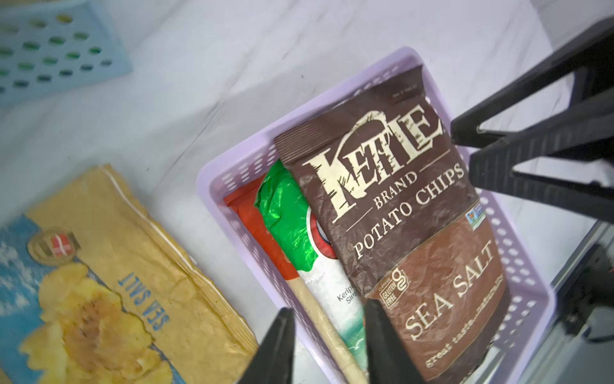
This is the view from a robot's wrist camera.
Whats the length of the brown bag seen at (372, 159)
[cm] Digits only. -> 27.1
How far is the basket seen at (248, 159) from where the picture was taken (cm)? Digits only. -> 16.7
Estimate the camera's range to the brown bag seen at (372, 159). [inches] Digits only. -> 7.6
